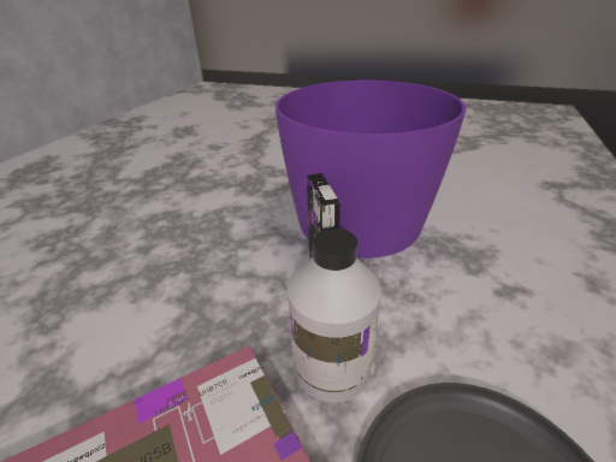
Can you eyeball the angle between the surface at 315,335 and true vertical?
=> 0 degrees
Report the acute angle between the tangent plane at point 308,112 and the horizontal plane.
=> 84 degrees
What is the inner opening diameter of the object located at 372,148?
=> 20.7 cm
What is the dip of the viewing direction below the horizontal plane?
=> 36 degrees
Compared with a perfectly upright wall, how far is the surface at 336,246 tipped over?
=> 90 degrees
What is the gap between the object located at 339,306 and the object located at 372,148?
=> 10.3 cm
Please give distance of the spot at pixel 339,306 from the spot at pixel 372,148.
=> 16.6 cm
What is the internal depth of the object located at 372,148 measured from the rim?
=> 16.2 cm
